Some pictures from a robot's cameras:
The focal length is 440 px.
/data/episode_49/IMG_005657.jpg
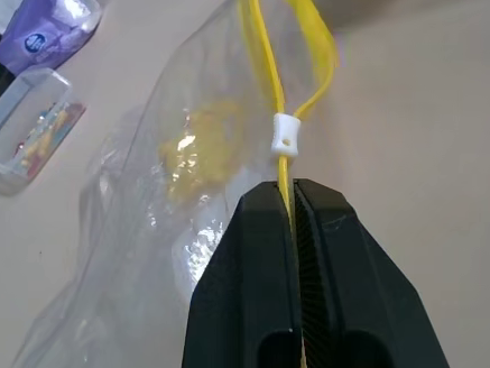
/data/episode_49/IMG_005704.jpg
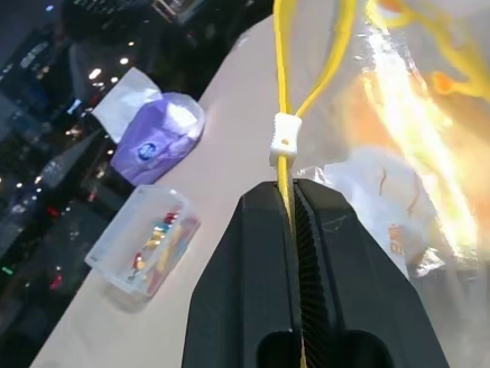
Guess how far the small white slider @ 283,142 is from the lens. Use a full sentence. The estimated depth of the small white slider @ 283,142 from the camera is 4 inches.
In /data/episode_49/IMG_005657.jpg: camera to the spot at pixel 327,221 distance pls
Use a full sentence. From the lens, the spot at pixel 327,221 is about 3 inches away.
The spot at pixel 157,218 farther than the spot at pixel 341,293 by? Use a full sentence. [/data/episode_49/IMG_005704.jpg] Compared with the spot at pixel 341,293, the spot at pixel 157,218 is farther from the lens by 17 inches.
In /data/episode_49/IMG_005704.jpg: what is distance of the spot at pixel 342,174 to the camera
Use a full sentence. The spot at pixel 342,174 lies at roughly 5 inches from the camera.
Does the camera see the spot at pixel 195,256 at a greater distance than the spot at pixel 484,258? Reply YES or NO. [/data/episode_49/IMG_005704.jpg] YES
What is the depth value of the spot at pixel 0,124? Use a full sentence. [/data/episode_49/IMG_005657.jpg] The distance between the lens and the spot at pixel 0,124 is 19 inches.
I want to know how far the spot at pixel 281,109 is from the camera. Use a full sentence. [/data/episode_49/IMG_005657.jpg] From the lens, the spot at pixel 281,109 is about 5 inches away.
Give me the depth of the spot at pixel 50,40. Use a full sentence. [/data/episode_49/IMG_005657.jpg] From the lens, the spot at pixel 50,40 is about 21 inches away.
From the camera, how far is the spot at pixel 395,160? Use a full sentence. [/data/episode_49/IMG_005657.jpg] The distance between the lens and the spot at pixel 395,160 is 6 inches.
